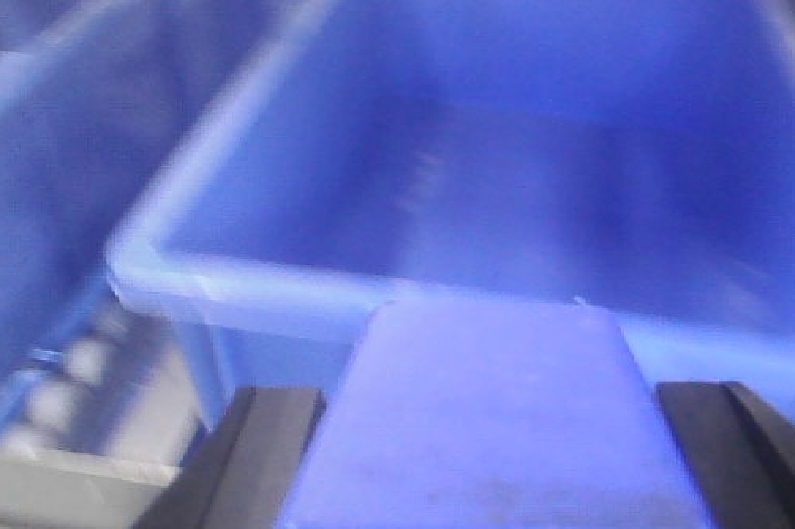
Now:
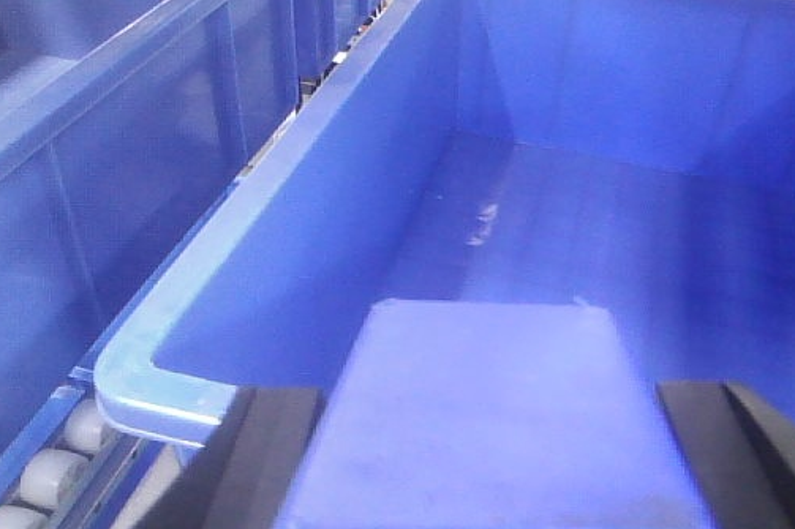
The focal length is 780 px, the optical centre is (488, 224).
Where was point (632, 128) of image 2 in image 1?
[547, 86]
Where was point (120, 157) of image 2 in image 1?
[90, 125]
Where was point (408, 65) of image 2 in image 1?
[341, 35]
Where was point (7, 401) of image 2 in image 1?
[8, 339]
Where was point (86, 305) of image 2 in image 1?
[69, 257]
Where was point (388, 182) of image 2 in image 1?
[329, 138]
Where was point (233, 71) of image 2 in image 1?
[182, 50]
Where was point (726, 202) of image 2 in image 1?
[631, 146]
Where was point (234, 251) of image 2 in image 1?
[204, 183]
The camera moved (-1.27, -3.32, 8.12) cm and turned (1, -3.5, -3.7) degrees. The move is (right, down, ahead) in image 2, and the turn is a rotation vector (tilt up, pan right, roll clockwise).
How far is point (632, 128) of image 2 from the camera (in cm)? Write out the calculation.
Match in image 1: (547, 86)
Lens distortion: small
With the camera's turn undone = (547, 86) rotated by (-1, 3.5, 3.7) degrees = (603, 105)
Parallax in x = 603 - 632 = -29 px
Pixels from centre = 603 - 488 = 115 px
Depth = (focal length · move right - pixels from centre · move ahead) / parallax = (780 · (-1.27) - 115 · 8.12) / (-29) = (-990.6 - 933.8) / (-29) = -1924.4 / (-29) = 66.4 cm
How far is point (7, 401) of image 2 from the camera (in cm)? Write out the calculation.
Match in image 1: (8, 339)
Lens distortion: small
With the camera's turn undone = (8, 339) rotated by (-1, 3.5, 3.7) degrees = (64, 320)
Parallax in y = 320 - 401 = -81 px
Pixels from centre = 320 - 224 = 96 px
Depth = (focal length · move down - pixels from centre · move ahead) / parallax = (780 · (-3.32) - 96 · 8.12) / (-81) = (-2589.6 - 779.52) / (-81) = -3369.12 / (-81) = 41.6 cm
